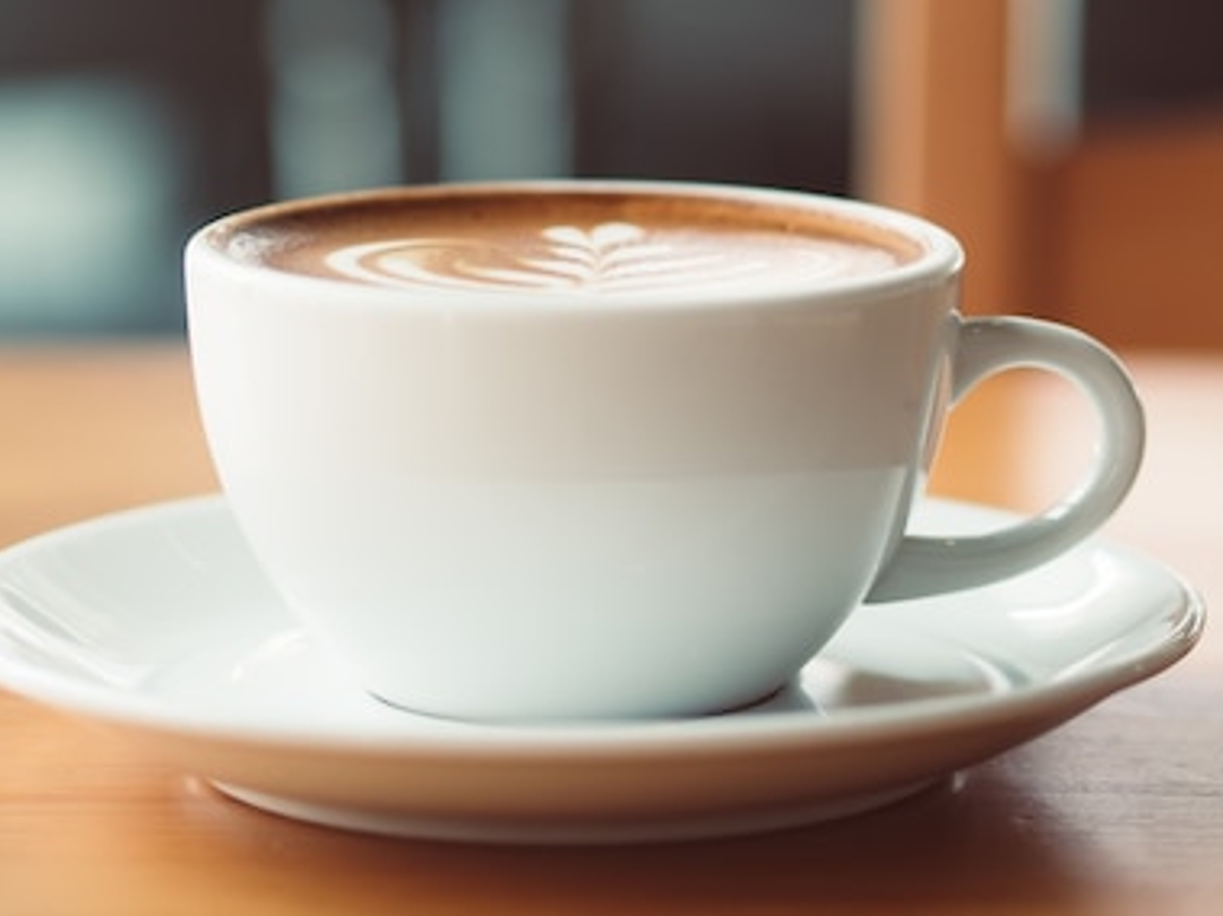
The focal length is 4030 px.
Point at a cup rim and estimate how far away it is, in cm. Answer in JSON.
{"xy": [553, 301], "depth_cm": 47.7}
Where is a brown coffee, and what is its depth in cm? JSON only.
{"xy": [563, 240], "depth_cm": 54.9}
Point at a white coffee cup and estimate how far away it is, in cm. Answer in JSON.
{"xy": [605, 433], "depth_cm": 48.0}
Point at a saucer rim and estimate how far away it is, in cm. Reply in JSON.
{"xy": [579, 736], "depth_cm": 44.6}
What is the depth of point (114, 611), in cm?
54.0
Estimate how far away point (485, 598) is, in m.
0.49
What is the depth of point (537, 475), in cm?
48.2
